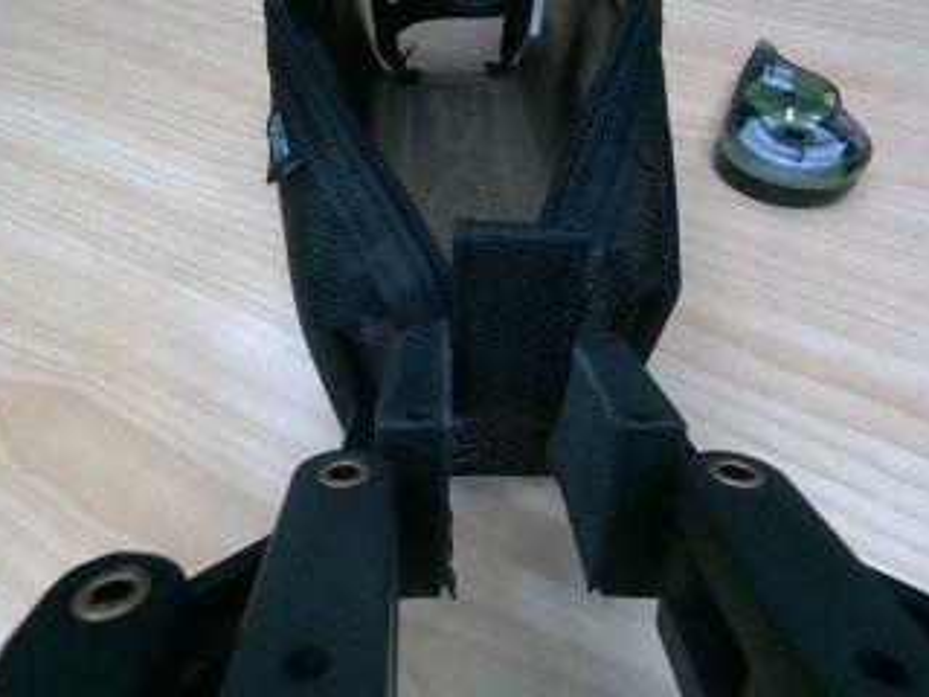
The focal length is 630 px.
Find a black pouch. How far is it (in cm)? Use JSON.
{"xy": [474, 172], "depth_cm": 22.5}
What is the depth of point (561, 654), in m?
0.13
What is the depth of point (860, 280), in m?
0.19
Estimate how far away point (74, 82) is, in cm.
27.7
